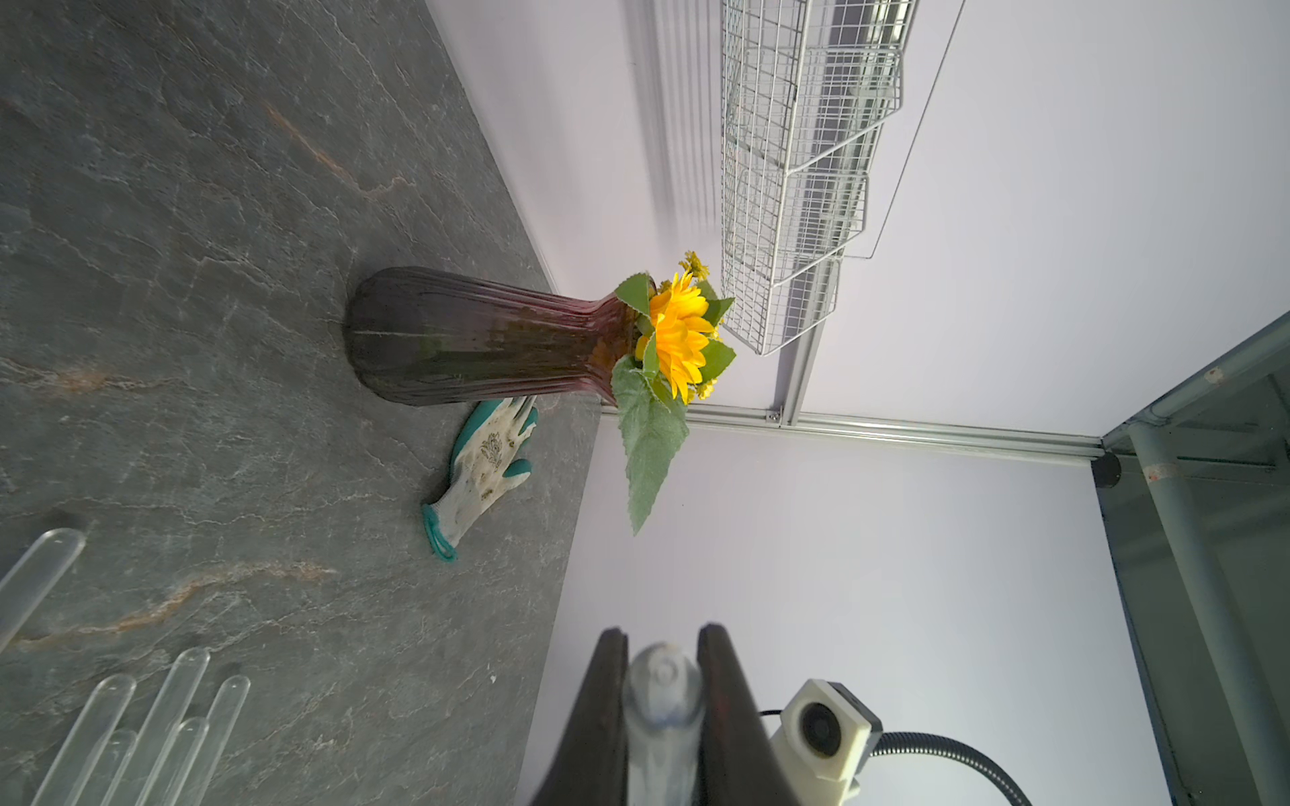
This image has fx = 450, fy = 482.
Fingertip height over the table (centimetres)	26.3
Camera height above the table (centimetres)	27.8
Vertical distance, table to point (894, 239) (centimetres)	44.3
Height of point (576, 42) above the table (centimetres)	10.6
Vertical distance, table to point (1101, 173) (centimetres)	60.3
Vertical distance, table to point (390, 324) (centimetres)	3.4
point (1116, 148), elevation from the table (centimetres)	60.0
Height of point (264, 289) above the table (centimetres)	0.0
